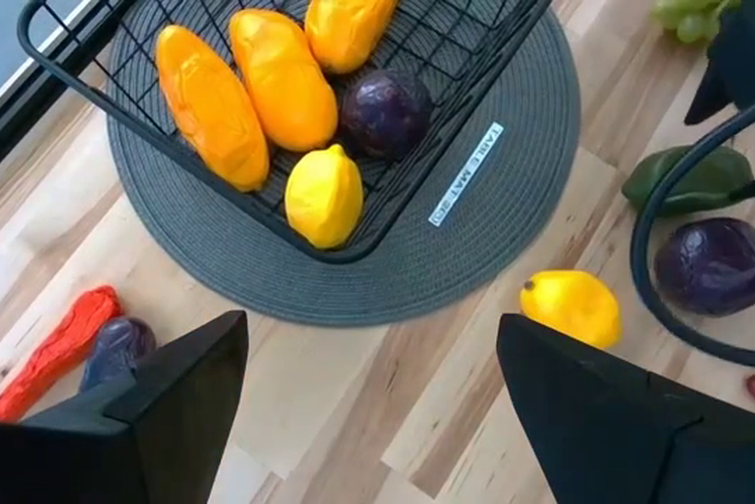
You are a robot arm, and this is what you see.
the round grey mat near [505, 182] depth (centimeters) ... 34.3
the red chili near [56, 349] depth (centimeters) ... 29.9
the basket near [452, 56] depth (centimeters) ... 36.5
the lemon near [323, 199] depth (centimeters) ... 29.5
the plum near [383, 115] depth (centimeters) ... 29.8
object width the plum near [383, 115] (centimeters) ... 6.2
